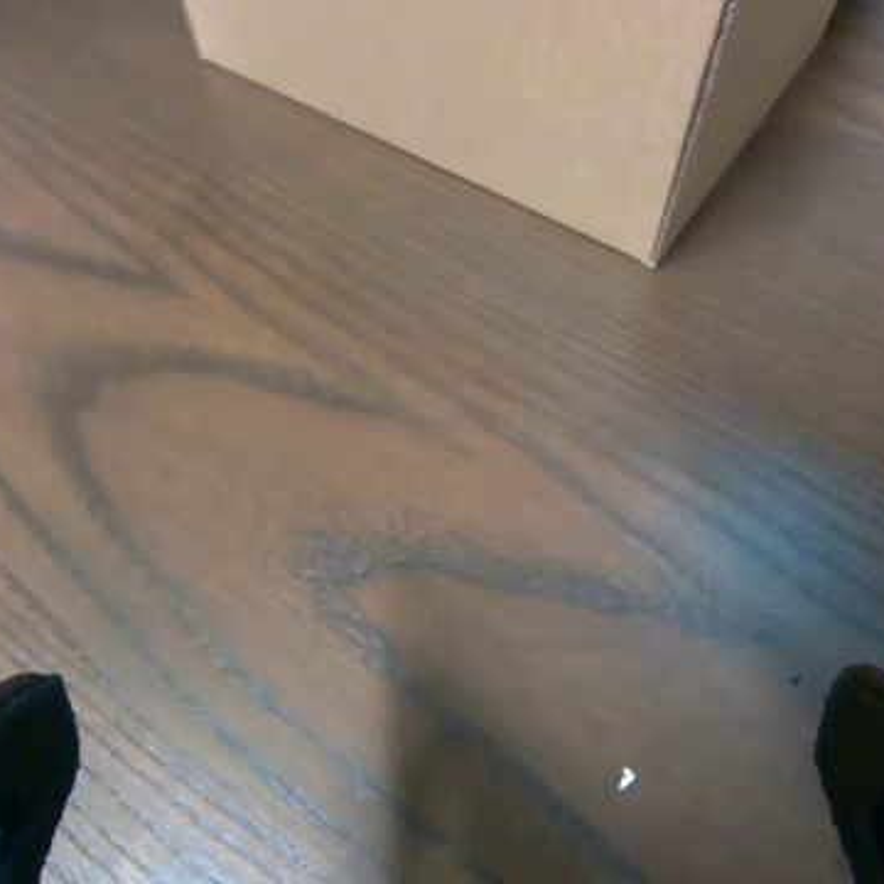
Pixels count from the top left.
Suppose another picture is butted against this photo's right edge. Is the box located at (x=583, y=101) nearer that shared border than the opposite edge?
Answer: yes
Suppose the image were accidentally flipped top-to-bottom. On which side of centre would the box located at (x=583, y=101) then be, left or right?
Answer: right
